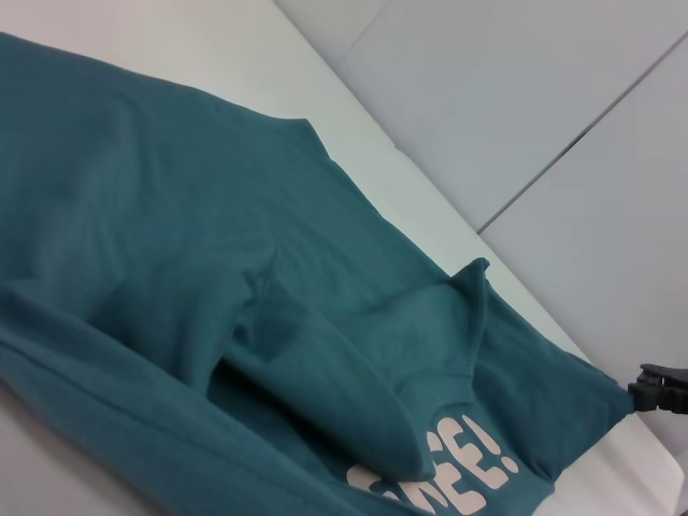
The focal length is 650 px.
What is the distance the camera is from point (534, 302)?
0.92 m

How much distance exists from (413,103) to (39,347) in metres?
0.87

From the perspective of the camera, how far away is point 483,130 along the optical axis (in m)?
0.99

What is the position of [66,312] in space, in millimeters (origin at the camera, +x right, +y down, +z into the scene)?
(-118, 22, 288)

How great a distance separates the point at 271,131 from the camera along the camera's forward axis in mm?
635

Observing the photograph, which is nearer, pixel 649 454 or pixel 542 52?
pixel 649 454

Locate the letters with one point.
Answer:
[452, 478]

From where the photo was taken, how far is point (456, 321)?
1.937 feet

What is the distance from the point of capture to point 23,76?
1.296 feet

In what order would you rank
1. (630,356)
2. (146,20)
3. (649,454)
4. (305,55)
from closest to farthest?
(146,20), (649,454), (630,356), (305,55)

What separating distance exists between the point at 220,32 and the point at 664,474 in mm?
744

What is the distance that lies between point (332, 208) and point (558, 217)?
18.36 inches

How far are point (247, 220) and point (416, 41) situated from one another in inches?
27.38

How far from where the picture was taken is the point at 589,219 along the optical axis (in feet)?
3.01

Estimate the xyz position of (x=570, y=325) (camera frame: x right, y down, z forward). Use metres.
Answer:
(0.328, 0.088, 0.928)

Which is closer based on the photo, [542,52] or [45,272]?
[45,272]

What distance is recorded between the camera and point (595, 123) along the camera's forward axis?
2.998ft

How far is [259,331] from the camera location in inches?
14.88
